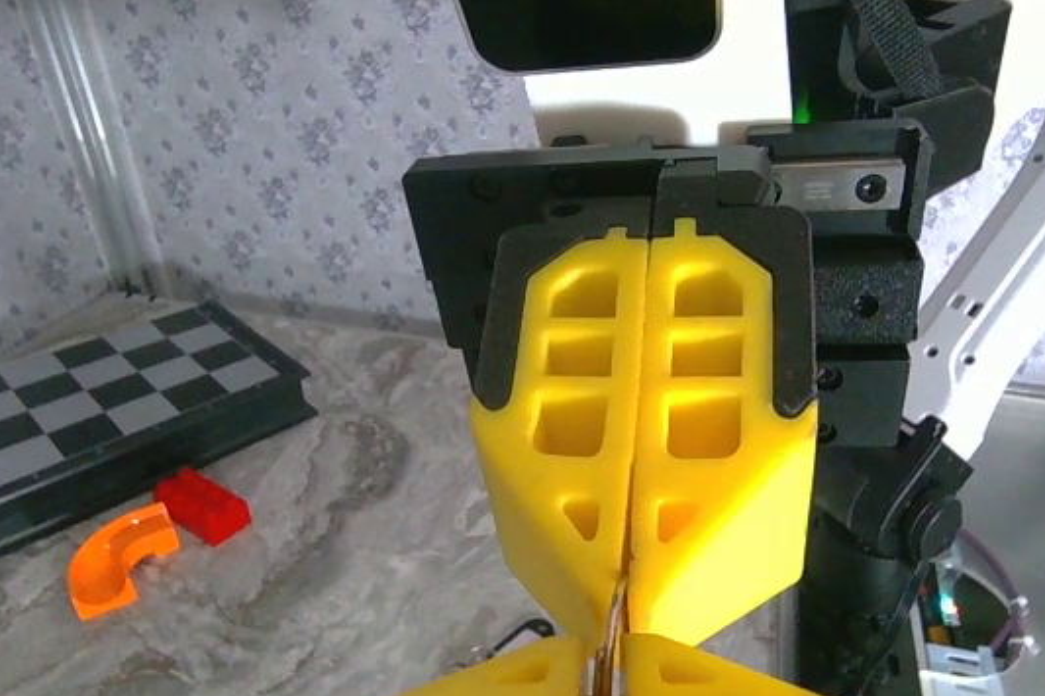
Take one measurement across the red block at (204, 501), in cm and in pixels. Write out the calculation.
Real span ≈ 3.4 cm
Edges: (187, 528), (217, 484)
Span in pixels = sqrt((217 - 187)^2 + (528 - 484)^2) = 53 px
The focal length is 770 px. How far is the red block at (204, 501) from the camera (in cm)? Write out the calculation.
Distance from the camera = focal length * real span / span in pixels = 770 * 3.4 / 53 = 49.4 cm
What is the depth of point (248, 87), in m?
0.743
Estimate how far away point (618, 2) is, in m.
0.123
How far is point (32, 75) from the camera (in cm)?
72.9
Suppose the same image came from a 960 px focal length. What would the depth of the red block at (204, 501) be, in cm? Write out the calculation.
Distance from the camera = focal length * real span / span in pixels = 960 * 3.4 / 53 = 61.6 cm
